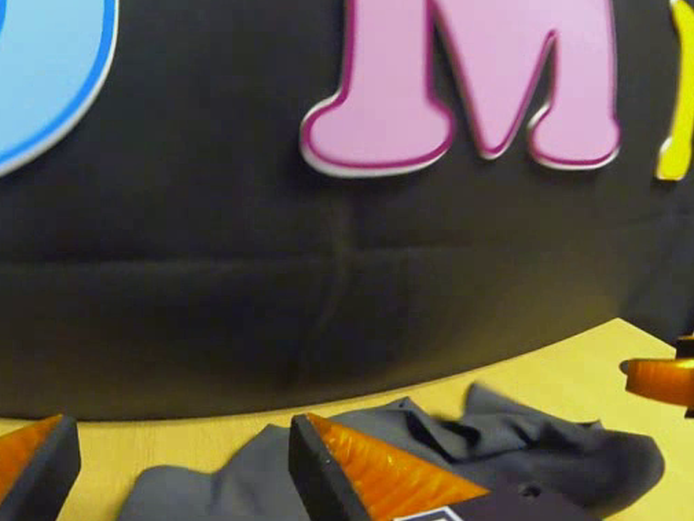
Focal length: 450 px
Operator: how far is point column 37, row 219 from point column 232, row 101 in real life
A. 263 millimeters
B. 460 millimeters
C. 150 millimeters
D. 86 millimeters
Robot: C.
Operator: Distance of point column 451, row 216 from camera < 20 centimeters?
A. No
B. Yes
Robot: A.
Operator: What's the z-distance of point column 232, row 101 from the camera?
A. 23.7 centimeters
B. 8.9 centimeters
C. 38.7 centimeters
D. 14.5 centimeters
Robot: A.
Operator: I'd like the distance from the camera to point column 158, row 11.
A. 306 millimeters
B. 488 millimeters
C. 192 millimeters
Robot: C.
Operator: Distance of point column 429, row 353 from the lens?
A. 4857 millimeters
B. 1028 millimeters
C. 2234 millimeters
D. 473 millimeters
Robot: D.
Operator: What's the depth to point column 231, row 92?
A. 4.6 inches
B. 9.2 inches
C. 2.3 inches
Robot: B.
